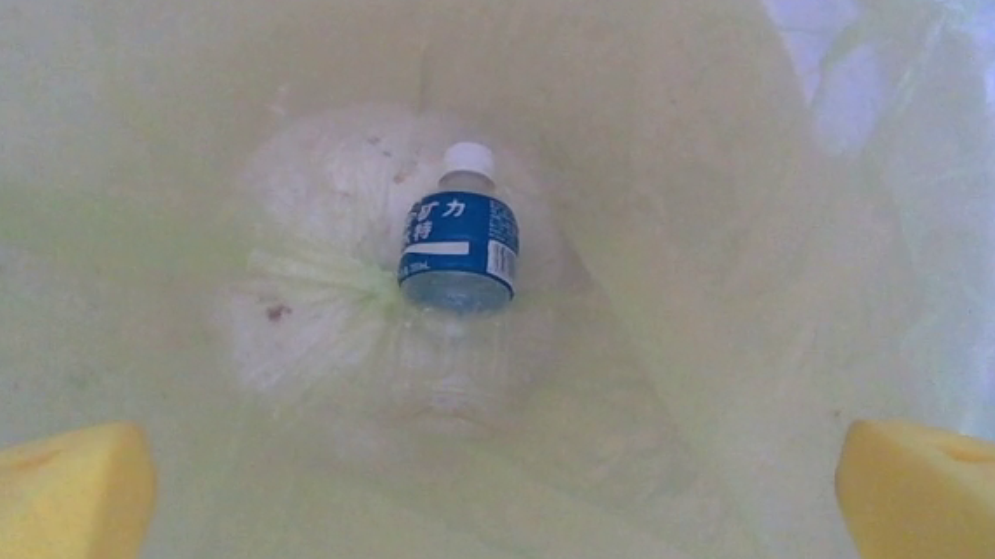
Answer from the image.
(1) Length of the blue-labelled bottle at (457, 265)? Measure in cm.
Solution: 9.8
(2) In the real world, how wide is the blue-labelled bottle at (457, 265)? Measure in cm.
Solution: 5.9
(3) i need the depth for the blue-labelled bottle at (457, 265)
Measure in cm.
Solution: 35.0
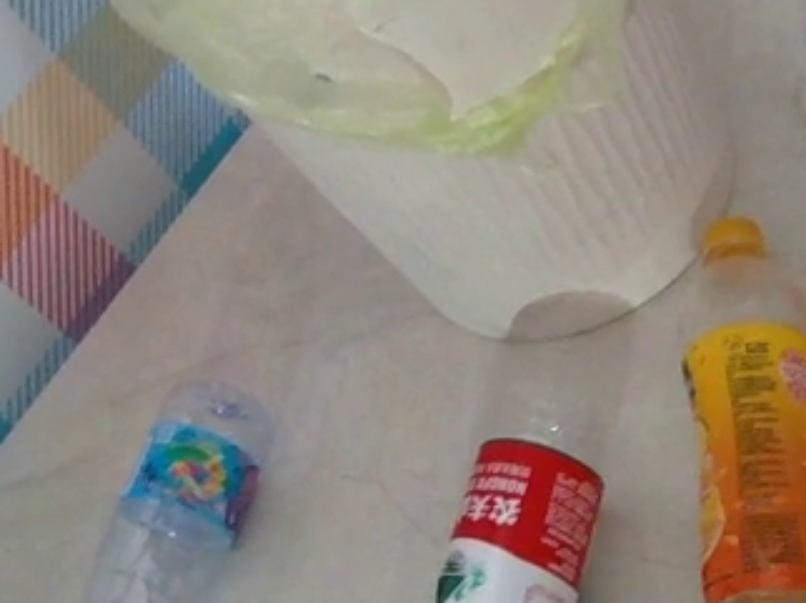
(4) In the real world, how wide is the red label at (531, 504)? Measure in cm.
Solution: 5.7
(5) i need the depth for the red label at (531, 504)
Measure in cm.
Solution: 44.0
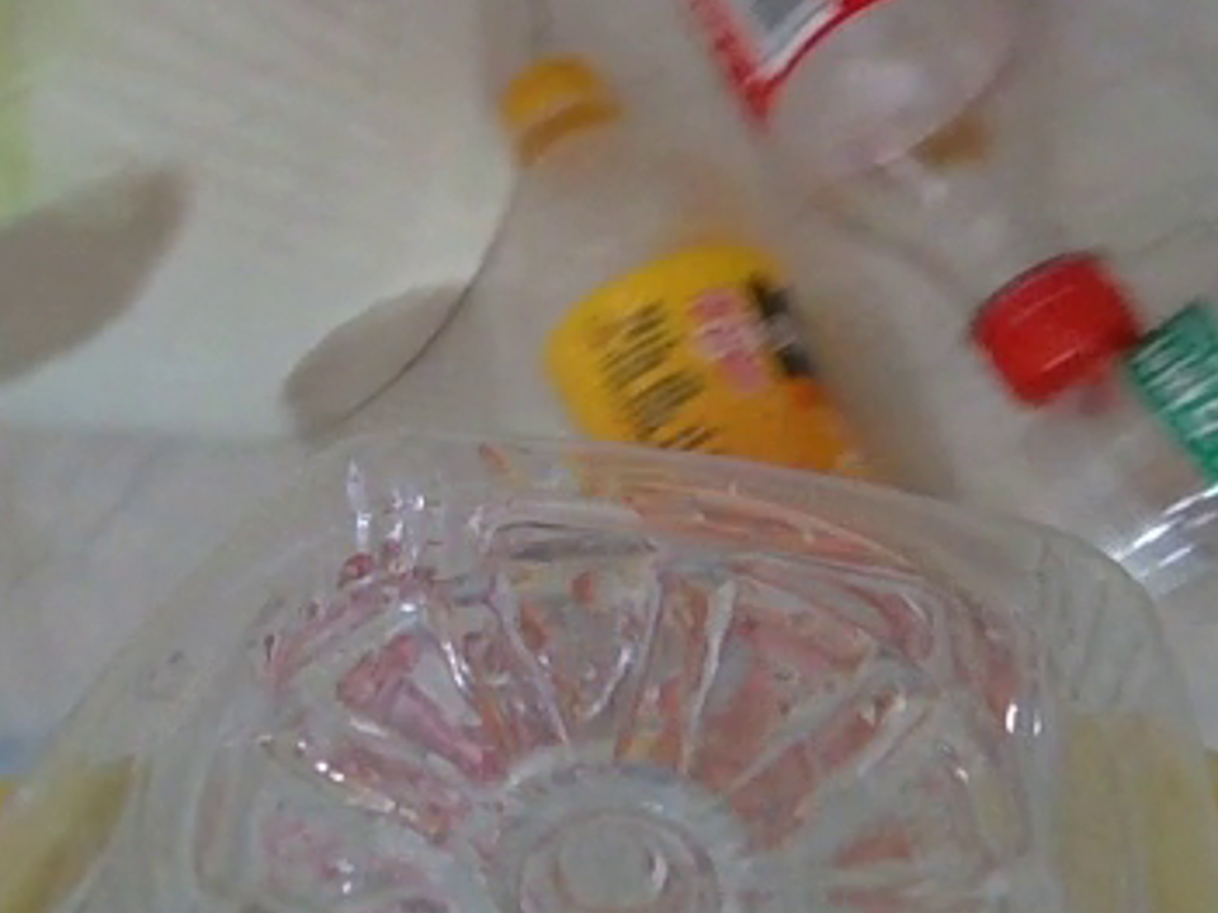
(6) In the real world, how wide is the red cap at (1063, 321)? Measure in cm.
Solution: 2.8
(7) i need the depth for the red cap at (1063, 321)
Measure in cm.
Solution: 26.3
